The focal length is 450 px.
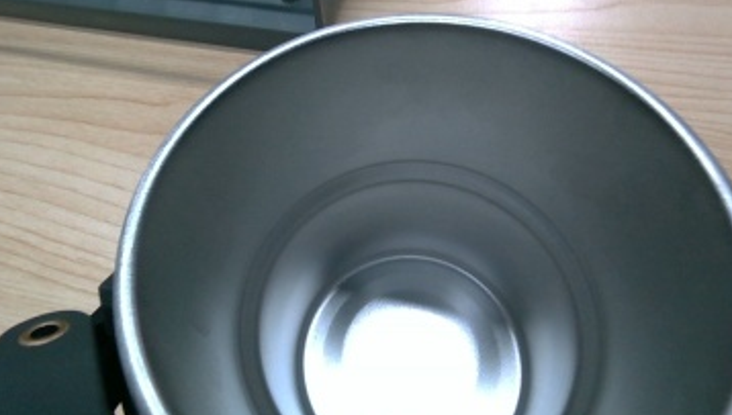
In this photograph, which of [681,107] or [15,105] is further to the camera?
[15,105]

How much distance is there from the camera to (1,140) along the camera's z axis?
0.19m

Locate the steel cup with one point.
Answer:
(446, 248)

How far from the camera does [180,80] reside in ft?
0.65

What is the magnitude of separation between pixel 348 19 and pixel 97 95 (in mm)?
119

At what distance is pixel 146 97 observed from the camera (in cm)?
19.4

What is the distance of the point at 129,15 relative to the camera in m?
0.20

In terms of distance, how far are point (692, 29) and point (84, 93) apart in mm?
267

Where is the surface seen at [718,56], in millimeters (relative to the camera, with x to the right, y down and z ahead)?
(143, -61, 177)

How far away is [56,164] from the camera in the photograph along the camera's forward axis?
180 mm

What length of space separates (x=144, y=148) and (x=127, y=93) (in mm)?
36

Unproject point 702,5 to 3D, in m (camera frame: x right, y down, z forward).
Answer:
(0.148, -0.089, 0.192)

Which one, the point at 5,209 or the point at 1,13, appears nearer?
the point at 5,209

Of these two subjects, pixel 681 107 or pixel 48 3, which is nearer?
pixel 681 107

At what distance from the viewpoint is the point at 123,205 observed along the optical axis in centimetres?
16.7

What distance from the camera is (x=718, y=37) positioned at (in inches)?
7.15

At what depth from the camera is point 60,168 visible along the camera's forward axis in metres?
0.18

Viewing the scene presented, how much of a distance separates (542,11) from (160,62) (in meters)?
0.18
